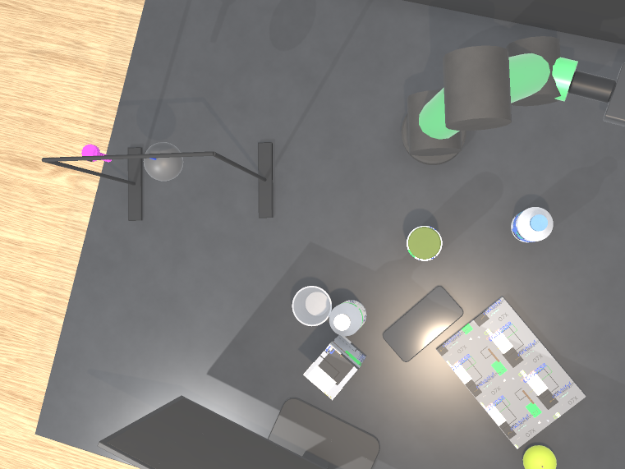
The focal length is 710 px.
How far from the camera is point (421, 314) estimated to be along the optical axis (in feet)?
4.720

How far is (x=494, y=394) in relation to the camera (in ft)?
4.611

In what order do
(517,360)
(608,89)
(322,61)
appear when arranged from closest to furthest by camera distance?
(608,89) < (517,360) < (322,61)

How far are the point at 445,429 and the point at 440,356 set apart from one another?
148 millimetres

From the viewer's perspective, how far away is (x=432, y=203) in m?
1.452

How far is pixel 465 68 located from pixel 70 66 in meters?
1.886

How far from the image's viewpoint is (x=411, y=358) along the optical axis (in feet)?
4.722

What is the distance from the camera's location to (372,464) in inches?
56.76

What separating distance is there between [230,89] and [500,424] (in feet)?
2.925

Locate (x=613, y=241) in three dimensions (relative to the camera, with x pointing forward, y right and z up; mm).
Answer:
(1394, 595, -15)

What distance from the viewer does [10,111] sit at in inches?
101.24

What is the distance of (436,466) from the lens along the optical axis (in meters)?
1.431

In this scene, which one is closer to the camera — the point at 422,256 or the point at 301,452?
the point at 422,256

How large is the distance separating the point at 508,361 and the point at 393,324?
0.780 ft

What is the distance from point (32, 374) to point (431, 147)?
1.846 m

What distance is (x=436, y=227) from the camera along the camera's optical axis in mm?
1449

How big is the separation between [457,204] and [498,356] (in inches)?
12.48

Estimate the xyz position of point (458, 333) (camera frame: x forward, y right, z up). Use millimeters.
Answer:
(1421, 294, -200)

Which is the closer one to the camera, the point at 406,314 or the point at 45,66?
the point at 406,314

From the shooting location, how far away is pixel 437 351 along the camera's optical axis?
1.427 metres

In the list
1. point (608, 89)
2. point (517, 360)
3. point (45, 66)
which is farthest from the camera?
point (45, 66)

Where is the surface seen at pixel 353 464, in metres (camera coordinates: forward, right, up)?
(1.448, 0.084, -0.471)

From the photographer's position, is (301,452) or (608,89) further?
(301,452)
